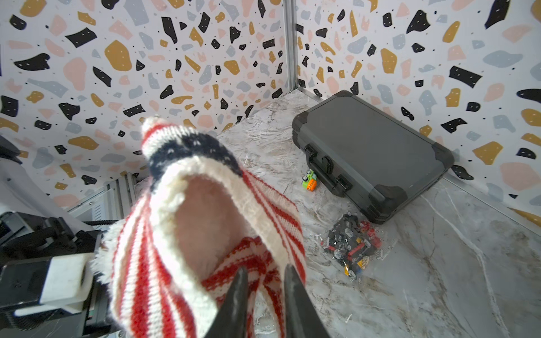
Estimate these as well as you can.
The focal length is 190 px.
[request] With 12 o'clock as straight ahead, which is closer to the direction of the grey case located at (376,163) for a viewer at the camera looking where it looks: 9 o'clock or 3 o'clock?
[reply] 3 o'clock
[request] Would turning the camera to the right make the grey case located at (376,163) drift toward the edge of the frame?
[reply] no
